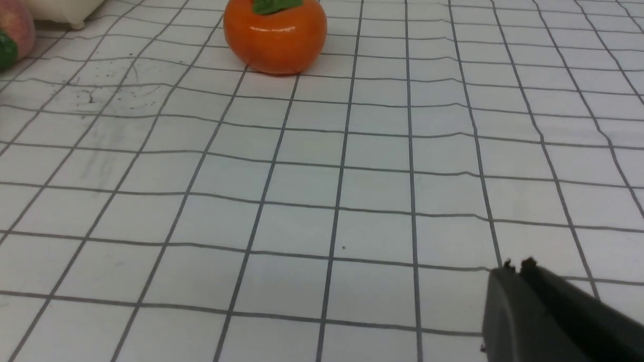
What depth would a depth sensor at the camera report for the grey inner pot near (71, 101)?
I'd need a view that shows the grey inner pot, and this one doesn't.

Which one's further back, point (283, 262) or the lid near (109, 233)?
I'd need a view that shows the lid, and this one doesn't.

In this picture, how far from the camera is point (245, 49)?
392mm

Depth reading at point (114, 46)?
452mm

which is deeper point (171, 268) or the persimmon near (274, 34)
the persimmon near (274, 34)

